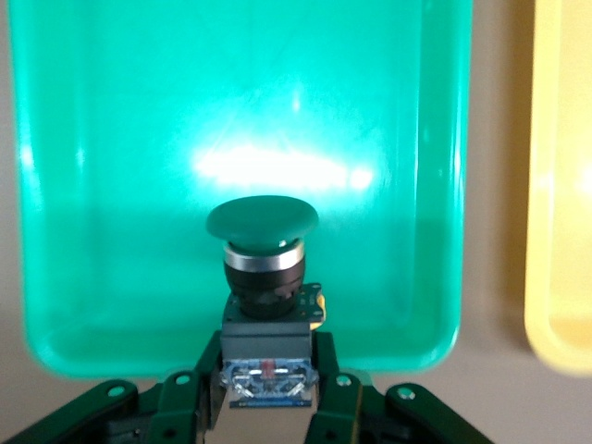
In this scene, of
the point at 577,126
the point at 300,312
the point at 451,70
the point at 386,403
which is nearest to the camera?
the point at 386,403

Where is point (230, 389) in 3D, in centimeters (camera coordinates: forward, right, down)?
(13.4, -2.5, 6.3)

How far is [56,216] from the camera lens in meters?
0.21

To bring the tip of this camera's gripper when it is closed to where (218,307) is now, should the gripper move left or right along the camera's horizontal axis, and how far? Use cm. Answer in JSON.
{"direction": "left", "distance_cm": 4.1}

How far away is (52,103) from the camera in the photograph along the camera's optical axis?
8.04 inches

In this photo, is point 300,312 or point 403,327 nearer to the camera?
point 300,312

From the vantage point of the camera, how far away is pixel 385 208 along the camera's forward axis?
9.13 inches

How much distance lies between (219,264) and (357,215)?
0.09 meters

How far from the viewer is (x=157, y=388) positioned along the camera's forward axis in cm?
12.1

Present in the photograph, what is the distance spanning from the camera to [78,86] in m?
0.21

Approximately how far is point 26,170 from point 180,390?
0.535 feet

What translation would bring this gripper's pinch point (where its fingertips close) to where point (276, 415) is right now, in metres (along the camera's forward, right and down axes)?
(0.073, -0.004, 0.068)

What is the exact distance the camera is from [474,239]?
0.24 metres

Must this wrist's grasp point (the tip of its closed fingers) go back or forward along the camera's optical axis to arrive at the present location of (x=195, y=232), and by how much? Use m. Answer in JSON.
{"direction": "forward", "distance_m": 0.063}

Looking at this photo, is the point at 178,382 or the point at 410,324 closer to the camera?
the point at 178,382

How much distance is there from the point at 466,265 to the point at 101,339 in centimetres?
23.8

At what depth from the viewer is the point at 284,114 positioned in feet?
0.74

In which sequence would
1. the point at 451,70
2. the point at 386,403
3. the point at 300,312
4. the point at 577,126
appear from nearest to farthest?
the point at 386,403
the point at 300,312
the point at 451,70
the point at 577,126

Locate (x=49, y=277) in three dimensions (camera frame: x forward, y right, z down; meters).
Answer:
(0.207, -0.145, 0.032)

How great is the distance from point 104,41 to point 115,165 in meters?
0.07

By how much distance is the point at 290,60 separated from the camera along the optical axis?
0.730 ft

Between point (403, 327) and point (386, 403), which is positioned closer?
point (386, 403)

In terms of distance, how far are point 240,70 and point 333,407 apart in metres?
0.20

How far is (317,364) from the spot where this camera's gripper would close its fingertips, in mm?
39

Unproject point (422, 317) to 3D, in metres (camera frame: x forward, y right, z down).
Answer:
(0.229, 0.080, 0.061)

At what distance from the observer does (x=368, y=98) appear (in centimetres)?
22.6

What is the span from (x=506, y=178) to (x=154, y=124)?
0.23 m
